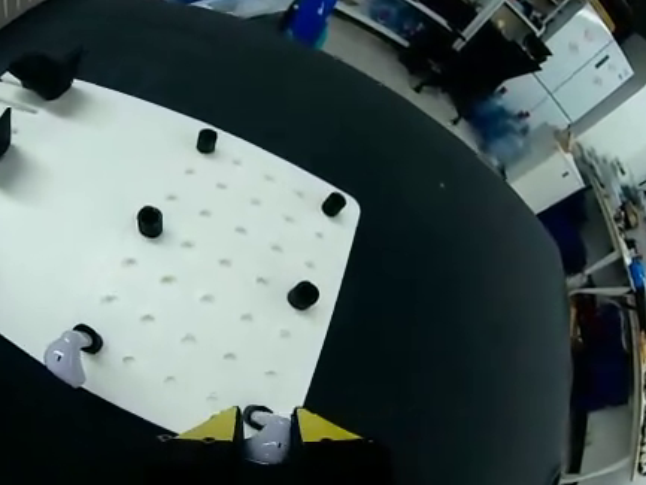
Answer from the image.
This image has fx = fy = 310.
I want to know how far pixel <45, 185> is from the camera. Report lengths in cm. 11.6 cm
What's the camera depth reading for pixel <27, 348> in cm? 8.6 cm
Give the depth of pixel <187, 148> relative to the camera. Report lengths in cm. 16.3 cm
